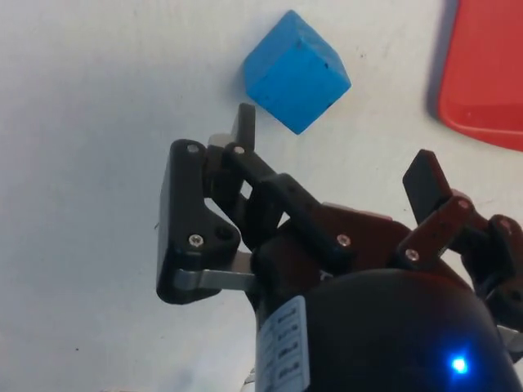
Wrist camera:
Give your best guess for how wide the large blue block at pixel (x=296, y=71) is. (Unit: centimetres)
6.9 cm

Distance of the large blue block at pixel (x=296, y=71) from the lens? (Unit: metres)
0.317 m

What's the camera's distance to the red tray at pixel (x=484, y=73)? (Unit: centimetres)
37.2 cm

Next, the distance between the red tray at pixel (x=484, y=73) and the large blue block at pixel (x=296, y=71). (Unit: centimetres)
15.4 cm

